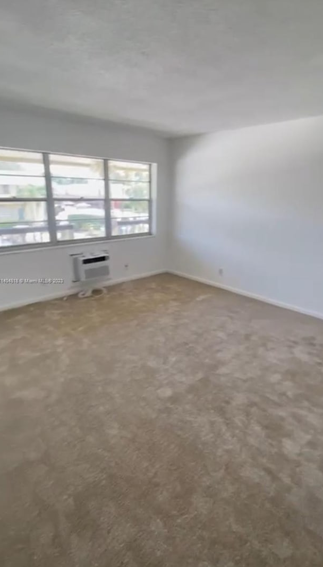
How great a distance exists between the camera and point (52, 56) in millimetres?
2015

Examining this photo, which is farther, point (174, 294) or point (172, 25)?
point (174, 294)

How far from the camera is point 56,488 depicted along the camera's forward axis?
5.38 feet

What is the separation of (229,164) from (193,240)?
138 cm

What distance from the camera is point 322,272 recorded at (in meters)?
3.75

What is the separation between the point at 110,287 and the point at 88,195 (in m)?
1.47

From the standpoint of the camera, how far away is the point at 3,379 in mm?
2572

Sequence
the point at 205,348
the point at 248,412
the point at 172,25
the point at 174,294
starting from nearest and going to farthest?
the point at 172,25
the point at 248,412
the point at 205,348
the point at 174,294

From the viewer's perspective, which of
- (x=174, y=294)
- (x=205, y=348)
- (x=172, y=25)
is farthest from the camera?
(x=174, y=294)

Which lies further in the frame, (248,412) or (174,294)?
(174,294)

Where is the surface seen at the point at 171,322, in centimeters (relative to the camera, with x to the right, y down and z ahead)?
(12, 47, 370)

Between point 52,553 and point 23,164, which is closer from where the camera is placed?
point 52,553

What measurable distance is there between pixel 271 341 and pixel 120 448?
2018 millimetres

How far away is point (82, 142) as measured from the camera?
4219 mm

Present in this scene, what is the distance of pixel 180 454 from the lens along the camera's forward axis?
186cm

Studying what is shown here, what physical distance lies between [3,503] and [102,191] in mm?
4132

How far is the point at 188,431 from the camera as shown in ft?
6.66

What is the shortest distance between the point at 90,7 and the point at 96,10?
0.04 meters

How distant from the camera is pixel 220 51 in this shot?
73.1 inches

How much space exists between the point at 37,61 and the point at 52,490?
270cm

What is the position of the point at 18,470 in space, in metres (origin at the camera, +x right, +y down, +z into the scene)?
(-0.81, 1.06, 1.75)

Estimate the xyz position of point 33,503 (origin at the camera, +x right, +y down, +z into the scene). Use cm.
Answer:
(-65, 112, 157)

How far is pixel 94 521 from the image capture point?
1475 millimetres
